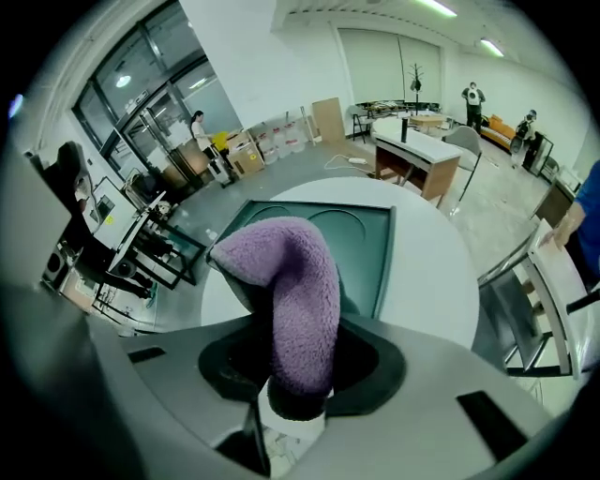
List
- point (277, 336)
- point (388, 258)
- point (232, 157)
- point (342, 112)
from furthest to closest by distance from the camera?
point (342, 112)
point (232, 157)
point (388, 258)
point (277, 336)

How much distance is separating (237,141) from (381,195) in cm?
282.7

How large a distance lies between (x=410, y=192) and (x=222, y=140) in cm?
342.8

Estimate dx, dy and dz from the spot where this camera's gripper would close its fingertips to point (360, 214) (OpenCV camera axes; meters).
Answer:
(0.077, -0.086, 0.058)

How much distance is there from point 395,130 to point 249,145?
275.9 centimetres

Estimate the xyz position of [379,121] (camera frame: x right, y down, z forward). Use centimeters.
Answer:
(155.8, -246.2, 216.9)

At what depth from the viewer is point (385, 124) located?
212.6 centimetres

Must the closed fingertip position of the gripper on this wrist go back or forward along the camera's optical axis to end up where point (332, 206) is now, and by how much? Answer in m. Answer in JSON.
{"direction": "forward", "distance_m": 0.077}

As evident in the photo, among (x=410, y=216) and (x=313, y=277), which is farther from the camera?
(x=410, y=216)

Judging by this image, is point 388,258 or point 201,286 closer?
point 388,258

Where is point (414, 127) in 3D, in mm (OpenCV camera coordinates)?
(2399, -2438, 2056)

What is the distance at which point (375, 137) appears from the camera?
0.935m

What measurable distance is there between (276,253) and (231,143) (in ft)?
9.788

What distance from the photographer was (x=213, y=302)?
9.35 inches

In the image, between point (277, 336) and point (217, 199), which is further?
point (217, 199)

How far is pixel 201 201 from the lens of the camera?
2460 mm

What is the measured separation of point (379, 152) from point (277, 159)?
1945 millimetres

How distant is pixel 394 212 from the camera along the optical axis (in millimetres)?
139

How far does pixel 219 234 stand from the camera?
0.716ft

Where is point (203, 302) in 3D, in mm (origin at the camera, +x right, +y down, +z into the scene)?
(-206, 127, 243)

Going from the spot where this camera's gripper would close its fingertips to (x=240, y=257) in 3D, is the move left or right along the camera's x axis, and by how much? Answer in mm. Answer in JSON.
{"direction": "left", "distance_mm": 24}

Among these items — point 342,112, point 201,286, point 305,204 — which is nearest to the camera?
point 305,204

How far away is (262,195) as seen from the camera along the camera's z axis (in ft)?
5.750

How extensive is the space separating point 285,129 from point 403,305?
9.185ft

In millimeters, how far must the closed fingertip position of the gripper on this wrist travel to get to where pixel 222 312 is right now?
195

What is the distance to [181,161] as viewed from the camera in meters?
2.397

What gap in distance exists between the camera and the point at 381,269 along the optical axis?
0.398 feet
